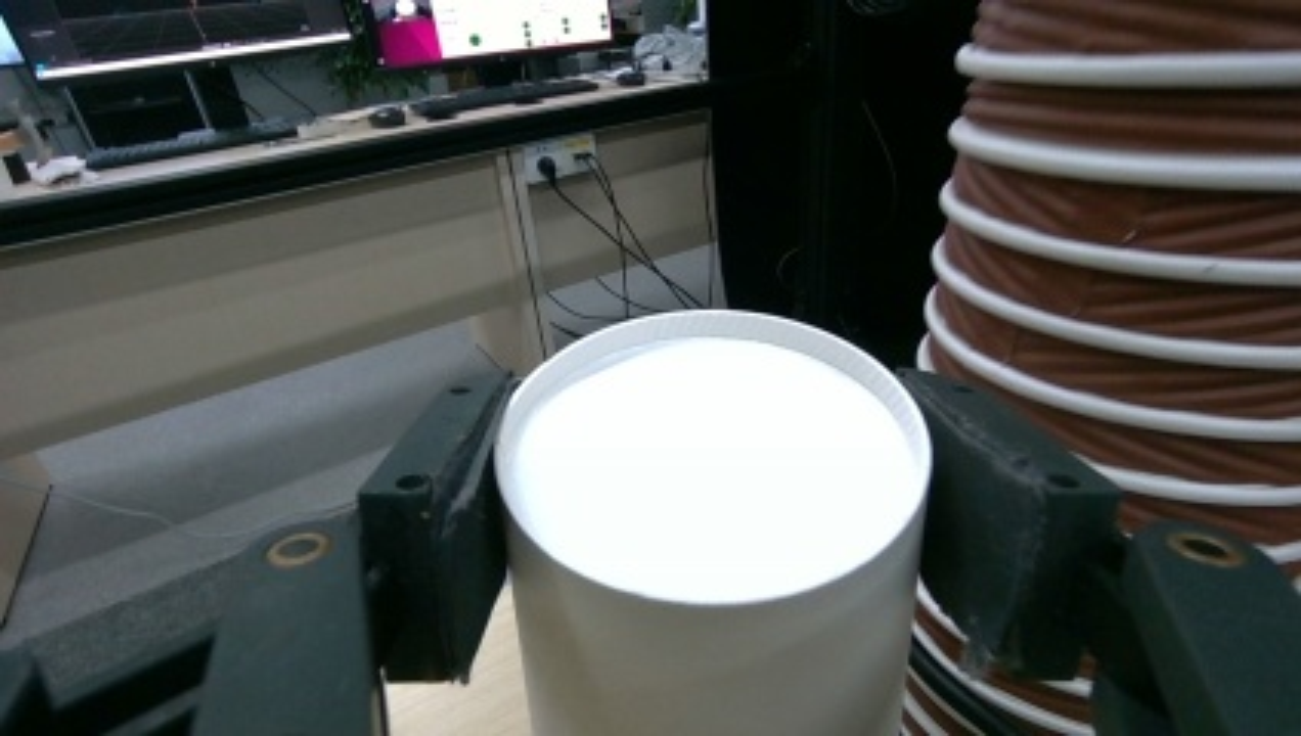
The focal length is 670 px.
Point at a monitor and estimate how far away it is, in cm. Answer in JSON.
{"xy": [428, 35], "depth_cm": 151.5}
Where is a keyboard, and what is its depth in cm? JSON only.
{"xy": [526, 90], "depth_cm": 150.0}
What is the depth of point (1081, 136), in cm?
11.3
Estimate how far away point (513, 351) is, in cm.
174.0
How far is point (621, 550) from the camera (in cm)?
7.4
